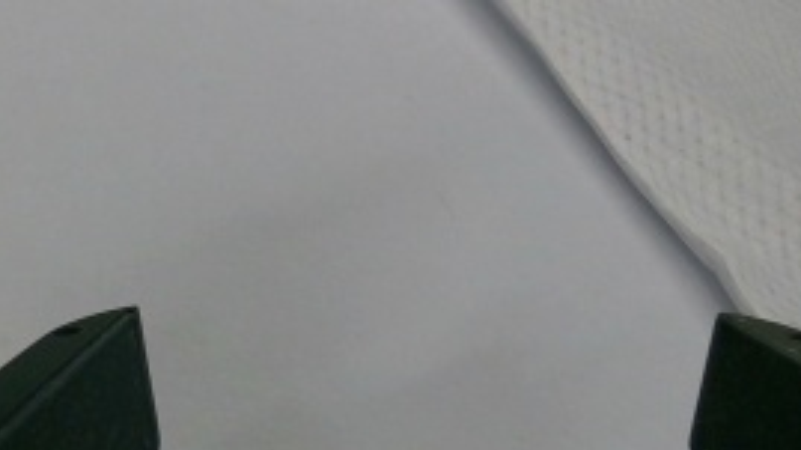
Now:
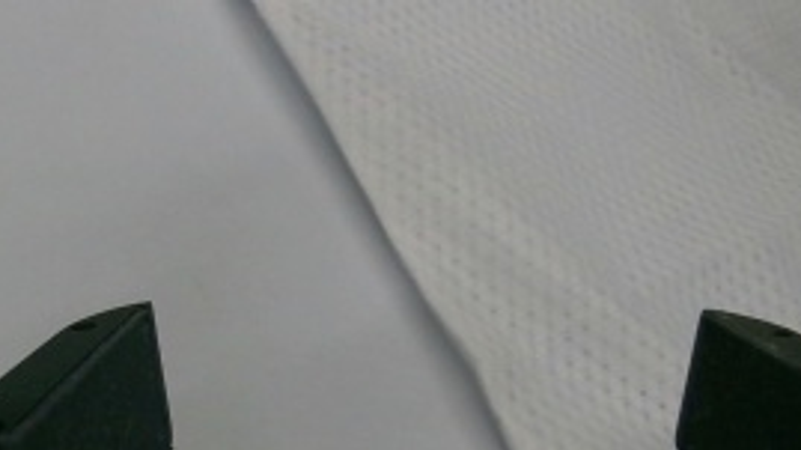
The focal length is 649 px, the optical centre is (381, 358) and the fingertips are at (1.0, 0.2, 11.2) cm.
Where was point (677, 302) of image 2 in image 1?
out of view
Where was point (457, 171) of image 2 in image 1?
[696, 111]
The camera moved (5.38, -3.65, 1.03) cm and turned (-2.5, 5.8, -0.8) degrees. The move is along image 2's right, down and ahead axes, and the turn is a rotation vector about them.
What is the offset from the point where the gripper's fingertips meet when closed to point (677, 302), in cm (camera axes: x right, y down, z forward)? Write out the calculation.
Match in image 1: out of view, so can't triangulate
Estimated depth ≈ 22.4 cm
Right of the camera = (x − centre x) × depth ÷ focal length = (677 − 381) × 22.4 ÷ 649 = 10.2 cm
Down from the camera = (y − centre y) × depth ÷ focal length = (302 − 358) × 22.4 ÷ 649 = -1.9 cm
Offset = (right, down, depth) − fingertips = (10.2, -1.9, 22.4) − (1.0, 0.2, 11.2) = (9.2, -2.1, 11.2) cm
Between the fingers? no
